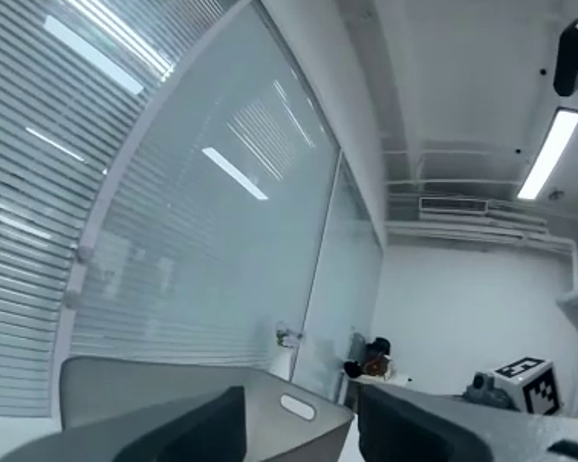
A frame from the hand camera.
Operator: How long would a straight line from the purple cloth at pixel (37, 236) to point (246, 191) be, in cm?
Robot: I can't answer that: there isn't a purple cloth in the photo.
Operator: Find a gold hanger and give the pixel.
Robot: I don't see any gold hanger in this image.
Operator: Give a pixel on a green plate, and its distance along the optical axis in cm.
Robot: This photo doesn't show any green plate.
